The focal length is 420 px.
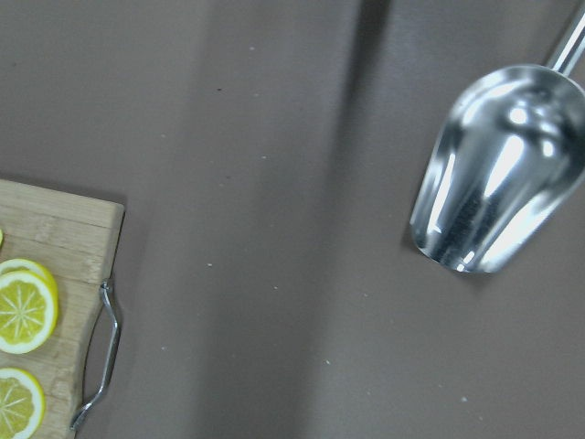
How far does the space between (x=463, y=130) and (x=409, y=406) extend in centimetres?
20.8

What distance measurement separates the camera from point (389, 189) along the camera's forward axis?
13.09 inches

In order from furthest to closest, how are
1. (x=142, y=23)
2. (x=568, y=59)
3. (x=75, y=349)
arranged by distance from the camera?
(x=142, y=23) → (x=75, y=349) → (x=568, y=59)

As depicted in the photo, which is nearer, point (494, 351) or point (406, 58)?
point (494, 351)

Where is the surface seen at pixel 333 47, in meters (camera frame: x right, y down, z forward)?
(0.032, -0.140, 0.345)

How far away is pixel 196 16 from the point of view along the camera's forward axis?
14.04 inches

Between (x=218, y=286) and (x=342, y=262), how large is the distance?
0.10 metres

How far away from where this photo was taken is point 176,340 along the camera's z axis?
0.34m

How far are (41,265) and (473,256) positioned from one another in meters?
0.33

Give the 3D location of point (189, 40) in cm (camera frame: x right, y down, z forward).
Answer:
(-8.7, -14.9, 35.5)

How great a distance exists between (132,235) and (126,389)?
0.403 ft

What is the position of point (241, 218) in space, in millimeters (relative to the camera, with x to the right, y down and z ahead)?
(-42, 0, 341)

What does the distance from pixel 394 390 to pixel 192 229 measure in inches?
7.93

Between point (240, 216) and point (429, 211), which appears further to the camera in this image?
point (240, 216)

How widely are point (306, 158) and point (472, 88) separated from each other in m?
0.13

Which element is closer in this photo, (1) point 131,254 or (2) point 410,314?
(2) point 410,314

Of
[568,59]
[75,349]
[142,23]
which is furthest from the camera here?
[142,23]

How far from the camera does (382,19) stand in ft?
1.13

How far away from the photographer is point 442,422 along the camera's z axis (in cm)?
31.6

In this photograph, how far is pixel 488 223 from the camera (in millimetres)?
301

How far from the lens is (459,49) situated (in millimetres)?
337

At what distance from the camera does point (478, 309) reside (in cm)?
32.0

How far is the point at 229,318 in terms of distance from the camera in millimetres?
335
